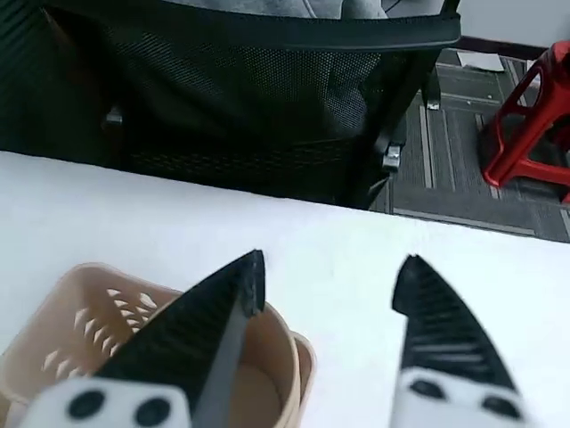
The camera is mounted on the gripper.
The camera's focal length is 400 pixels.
The range from the camera to the red stool located at (534, 116) is 1.28 m.
The z-distance from the camera to the black chair located at (241, 98) is 0.55 m.
The z-distance from the camera to the surface at (80, 287) is 0.24 m.
The range from the camera to the surface at (377, 386) is 0.34 m.
The estimated depth of the surface at (509, 45) from the camera is 1.87 m.
From the camera's viewpoint, the closer of the surface at (22, 366) and the surface at (416, 249) is the surface at (22, 366).
Of the two, the surface at (193, 249) and the surface at (111, 284), the farther is the surface at (193, 249).
The vector from the surface at (509, 45) to the red stool located at (534, 116) has a length of 0.79 m.
